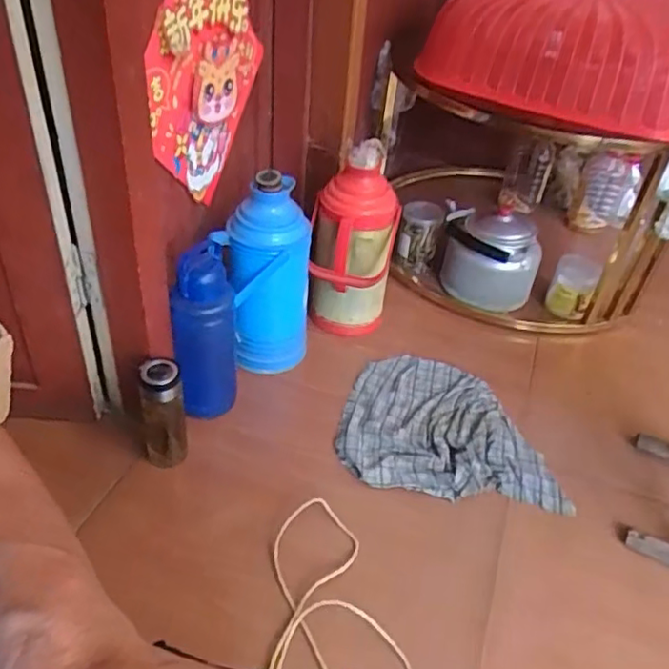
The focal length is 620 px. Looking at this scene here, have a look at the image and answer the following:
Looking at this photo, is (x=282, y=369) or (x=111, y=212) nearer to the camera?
(x=111, y=212)

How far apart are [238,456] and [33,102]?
1.990 feet

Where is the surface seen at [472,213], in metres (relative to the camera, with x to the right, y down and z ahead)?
(0.305, -0.267, 1.376)

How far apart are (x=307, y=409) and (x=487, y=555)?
39.5 centimetres

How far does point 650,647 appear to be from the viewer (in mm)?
852

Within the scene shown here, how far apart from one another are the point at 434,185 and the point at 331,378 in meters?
0.940

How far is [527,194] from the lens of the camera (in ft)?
6.298

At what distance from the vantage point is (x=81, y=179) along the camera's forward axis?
2.592 feet

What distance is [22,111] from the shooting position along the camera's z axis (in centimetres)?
72.5

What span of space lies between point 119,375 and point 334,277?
41.2cm

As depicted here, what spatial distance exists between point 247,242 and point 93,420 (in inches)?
15.70

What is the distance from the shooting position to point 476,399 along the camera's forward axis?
1180 mm

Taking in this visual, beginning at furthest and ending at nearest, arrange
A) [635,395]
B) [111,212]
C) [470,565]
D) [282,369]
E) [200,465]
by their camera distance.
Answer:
[635,395], [282,369], [200,465], [470,565], [111,212]

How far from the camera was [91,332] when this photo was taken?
964 millimetres

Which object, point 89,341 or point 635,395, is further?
point 635,395

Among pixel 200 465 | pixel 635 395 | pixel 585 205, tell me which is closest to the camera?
pixel 200 465

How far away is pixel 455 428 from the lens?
3.670 feet

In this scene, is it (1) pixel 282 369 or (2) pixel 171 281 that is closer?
(2) pixel 171 281

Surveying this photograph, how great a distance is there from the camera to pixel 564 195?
184.5 cm

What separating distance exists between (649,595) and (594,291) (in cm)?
67.4

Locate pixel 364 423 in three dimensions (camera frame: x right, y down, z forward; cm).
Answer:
(5.3, 15.8, 110.9)

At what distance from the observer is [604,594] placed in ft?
2.957

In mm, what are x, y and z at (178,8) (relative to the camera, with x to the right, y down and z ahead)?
(-207, -434, 823)
